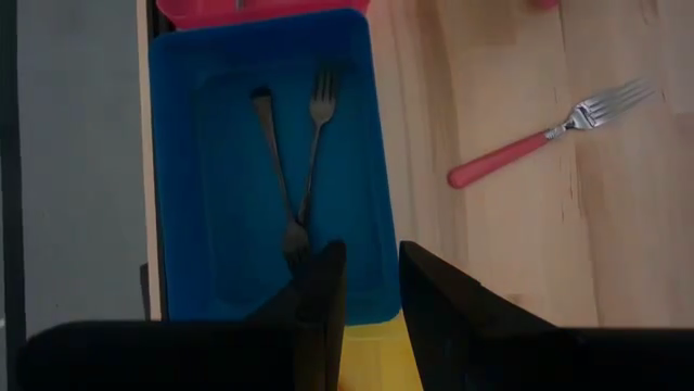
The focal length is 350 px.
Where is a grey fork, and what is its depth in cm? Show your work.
Pixel: (295, 244)
Edge pixels: (264, 88), (299, 263)
Apparent size = √((299 − 264)² + (263 − 88)²) = 178 px
Actual size ≈ 17.4 cm
Distance = focal length × actual size / apparent size = 350 × 17.4 / 178 = 34.2 cm
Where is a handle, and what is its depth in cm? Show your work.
Pixel: (485, 164)
Edge pixels: (449, 182), (544, 134)
Apparent size = √((544 − 449)² + (182 − 134)²) = 106 px
Actual size ≈ 10.0 cm
Distance = focal length × actual size / apparent size = 350 × 10.0 / 106 = 33.0 cm
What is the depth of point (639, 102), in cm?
33.4
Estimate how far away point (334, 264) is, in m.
0.086
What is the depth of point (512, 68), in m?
0.341
